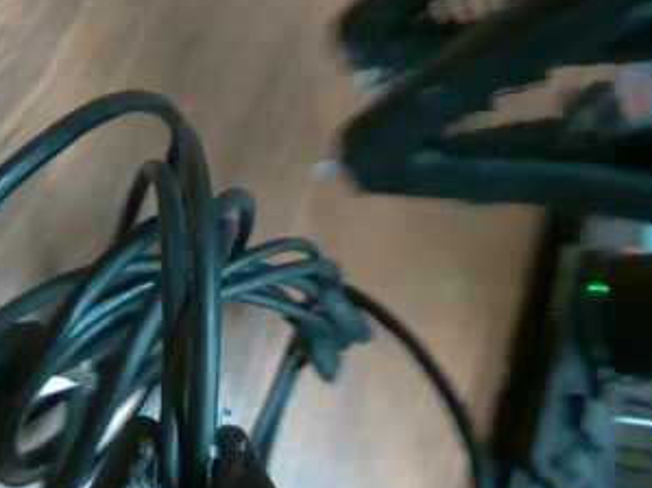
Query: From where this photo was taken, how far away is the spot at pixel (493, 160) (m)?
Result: approx. 0.139m
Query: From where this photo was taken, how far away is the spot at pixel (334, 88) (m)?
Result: approx. 0.311m
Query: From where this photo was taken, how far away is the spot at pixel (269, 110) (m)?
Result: approx. 0.281m
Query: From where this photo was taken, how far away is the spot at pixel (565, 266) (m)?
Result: approx. 0.399m
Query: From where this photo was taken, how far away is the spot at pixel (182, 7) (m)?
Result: approx. 0.252m
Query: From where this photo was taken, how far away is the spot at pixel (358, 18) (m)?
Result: approx. 0.169m
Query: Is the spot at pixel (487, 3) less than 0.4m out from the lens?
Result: yes
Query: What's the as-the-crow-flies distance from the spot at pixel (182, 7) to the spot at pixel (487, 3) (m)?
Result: approx. 0.127m
